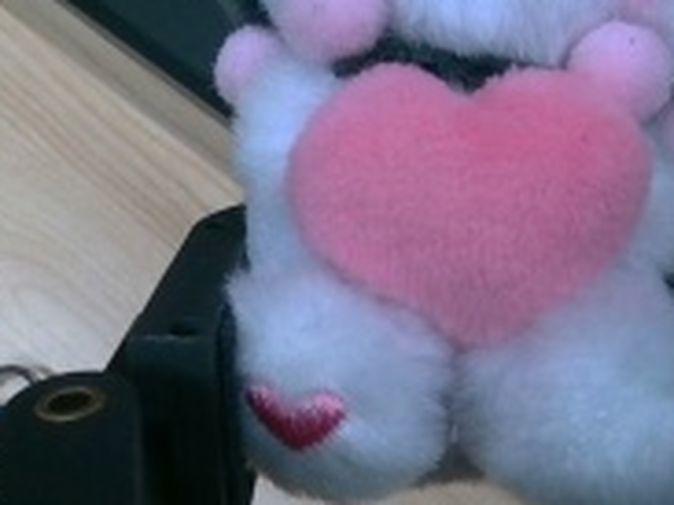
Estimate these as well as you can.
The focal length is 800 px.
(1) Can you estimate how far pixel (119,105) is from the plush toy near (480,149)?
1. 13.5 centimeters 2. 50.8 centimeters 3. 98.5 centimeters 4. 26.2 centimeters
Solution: 4.
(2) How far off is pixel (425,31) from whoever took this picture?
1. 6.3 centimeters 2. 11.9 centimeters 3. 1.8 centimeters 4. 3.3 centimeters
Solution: 1.
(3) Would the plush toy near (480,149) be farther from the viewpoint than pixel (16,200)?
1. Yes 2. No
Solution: 2.
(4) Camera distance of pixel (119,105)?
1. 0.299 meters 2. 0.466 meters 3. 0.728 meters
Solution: 1.
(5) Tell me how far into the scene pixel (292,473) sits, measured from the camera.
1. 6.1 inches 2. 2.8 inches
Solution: 2.
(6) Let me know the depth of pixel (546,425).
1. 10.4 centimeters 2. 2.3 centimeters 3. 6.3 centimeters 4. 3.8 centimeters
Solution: 3.
